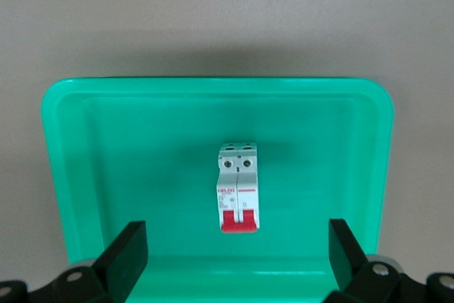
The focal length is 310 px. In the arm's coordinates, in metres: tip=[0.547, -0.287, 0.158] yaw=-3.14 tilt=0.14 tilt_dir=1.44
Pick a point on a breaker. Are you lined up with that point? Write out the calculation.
Breaker: pixel (237, 183)
Spot straight below the gripper: (248, 131)
Offset right in the picture ≈ -0.008 m
Offset up in the picture ≈ -0.028 m
Picture right, in the arm's axes = (cos(yaw), sin(yaw)) = (cos(-3.14), sin(-3.14)) = (-1.000, -0.002)
Picture up, in the arm's axes = (-sin(yaw), cos(yaw)) = (0.002, -1.000)
Move = offset right × picture right + offset up × picture up = -0.008 × (-1.000, -0.002) + (-0.028) × (0.002, -1.000) = (0.008, 0.028) m
New position = tip + move = (0.547, -0.287) + (0.008, 0.028) = (0.555, -0.259) m
Length of the move = √(0.008² + 0.028²) = 0.029 m
Lined up (within 0.02 m)? 0.029 ≥ 0.02, so no
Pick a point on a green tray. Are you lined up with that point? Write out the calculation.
Green tray: pixel (134, 143)
Spot straight below the gripper: (248, 131)
Offset right in the picture ≈ -0.121 m
Offset up in the picture ≈ -0.013 m
Picture right, in the arm's axes = (cos(yaw), sin(yaw)) = (cos(-3.14), sin(-3.14)) = (-1.000, -0.002)
Picture up, in the arm's axes = (-sin(yaw), cos(yaw)) = (0.002, -1.000)
Move = offset right × picture right + offset up × picture up = -0.121 × (-1.000, -0.002) + (-0.013) × (0.002, -1.000) = (0.121, 0.013) m
New position = tip + move = (0.547, -0.287) + (0.121, 0.013) = (0.668, -0.274) m
Length of the move = √(0.121² + 0.013²) = 0.122 m
Lined up (within 0.02 m)? 0.122 ≥ 0.02, so no
